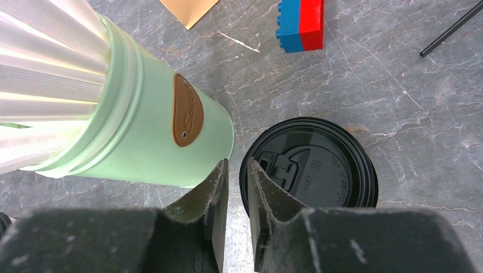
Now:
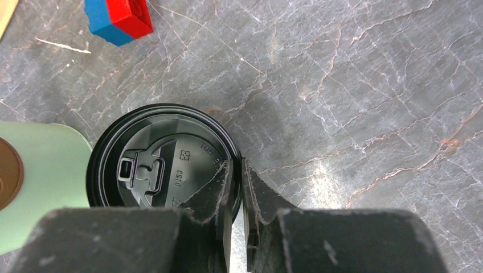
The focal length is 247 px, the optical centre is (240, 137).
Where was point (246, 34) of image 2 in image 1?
[416, 71]
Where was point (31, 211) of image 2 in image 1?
[193, 157]
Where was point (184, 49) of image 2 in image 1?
[348, 70]
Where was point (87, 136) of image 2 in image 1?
[233, 117]
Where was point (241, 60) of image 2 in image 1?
[404, 92]
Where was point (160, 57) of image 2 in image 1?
[322, 70]
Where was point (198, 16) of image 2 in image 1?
[370, 45]
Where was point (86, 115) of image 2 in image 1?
[238, 100]
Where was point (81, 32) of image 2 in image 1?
[257, 34]
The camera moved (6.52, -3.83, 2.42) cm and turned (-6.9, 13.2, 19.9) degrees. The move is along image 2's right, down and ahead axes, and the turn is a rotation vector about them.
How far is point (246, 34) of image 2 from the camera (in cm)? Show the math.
In image 1: (416, 71)
Lens distortion: small
Without the rotation = (416, 71) rotated by (6.9, -13.2, -19.9) degrees = (314, 4)
Shift in x = 314 - 246 = 68 px
Pixels from centre = 314 - 240 = 74 px
Depth = (focal length × move right - pixels from centre × move ahead) / shift = (247 × 6.52 - 74 × 2.42) / 68 = (1610.44 - 179.08) / 68 = 1431.36 / 68 = 21.0 cm
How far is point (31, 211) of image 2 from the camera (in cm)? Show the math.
In image 1: (193, 157)
Lens distortion: small
Without the rotation = (193, 157) rotated by (6.9, -13.2, -19.9) degrees = (137, 154)
Shift in x = 137 - 31 = 106 px
Pixels from centre = 137 - 240 = -103 px
Depth = (focal length × move right - pixels from centre × move ahead) / shift = (247 × 6.52 - (-103) × 2.42) / 106 = (1610.44 - (-249.26)) / 106 = 1859.7 / 106 = 17.5 cm
